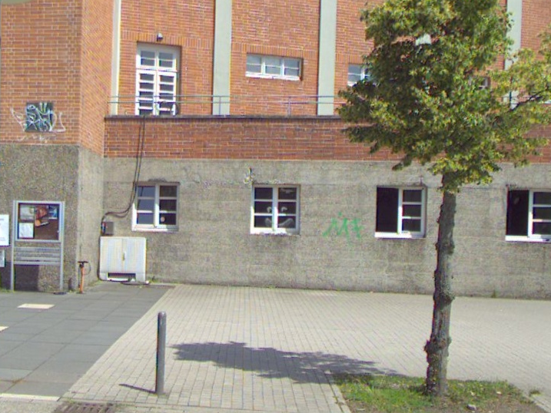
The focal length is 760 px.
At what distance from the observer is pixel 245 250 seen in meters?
18.8

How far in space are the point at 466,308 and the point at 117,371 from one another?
905 centimetres

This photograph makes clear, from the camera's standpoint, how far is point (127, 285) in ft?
54.2

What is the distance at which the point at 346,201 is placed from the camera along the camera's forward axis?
19.0 meters

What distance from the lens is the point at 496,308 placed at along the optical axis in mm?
15659

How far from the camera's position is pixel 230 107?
21.6 metres

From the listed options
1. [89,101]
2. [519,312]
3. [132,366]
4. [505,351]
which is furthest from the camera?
[89,101]

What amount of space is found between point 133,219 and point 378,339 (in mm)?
9398

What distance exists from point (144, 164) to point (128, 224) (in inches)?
60.0

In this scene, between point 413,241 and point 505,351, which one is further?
point 413,241

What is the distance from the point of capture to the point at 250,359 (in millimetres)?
9050

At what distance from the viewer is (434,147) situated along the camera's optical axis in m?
7.88

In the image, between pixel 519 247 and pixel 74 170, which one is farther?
pixel 519 247

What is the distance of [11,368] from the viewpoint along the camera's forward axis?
25.2 ft

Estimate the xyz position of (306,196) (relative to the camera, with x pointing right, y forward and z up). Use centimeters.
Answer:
(68, 1895, 24)

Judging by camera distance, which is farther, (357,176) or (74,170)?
(357,176)

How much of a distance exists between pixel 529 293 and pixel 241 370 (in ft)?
40.1

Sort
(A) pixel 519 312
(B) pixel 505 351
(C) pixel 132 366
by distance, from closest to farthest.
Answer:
1. (C) pixel 132 366
2. (B) pixel 505 351
3. (A) pixel 519 312

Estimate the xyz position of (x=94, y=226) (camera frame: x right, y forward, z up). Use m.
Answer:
(-4.47, 18.34, -0.44)

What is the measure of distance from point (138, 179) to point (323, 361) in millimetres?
11037

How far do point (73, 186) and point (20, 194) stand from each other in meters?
1.18

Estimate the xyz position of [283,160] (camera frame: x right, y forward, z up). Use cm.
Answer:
(13, 1893, 107)

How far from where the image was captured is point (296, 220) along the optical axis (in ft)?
62.1
